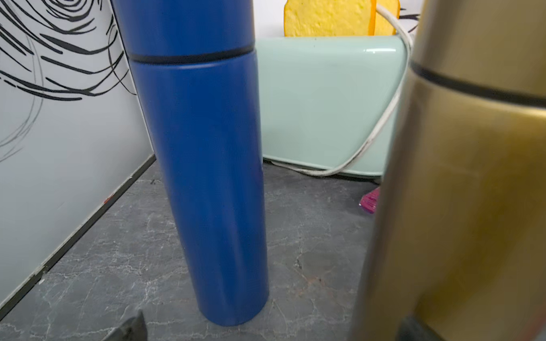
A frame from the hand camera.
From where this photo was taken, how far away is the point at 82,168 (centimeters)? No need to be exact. 38 centimeters
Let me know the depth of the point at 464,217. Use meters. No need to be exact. 0.07 meters
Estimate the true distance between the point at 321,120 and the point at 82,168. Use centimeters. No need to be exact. 34 centimeters
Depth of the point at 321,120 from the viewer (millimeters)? 335 millimeters
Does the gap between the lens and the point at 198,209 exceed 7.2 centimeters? Yes
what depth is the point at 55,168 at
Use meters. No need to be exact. 0.34 meters
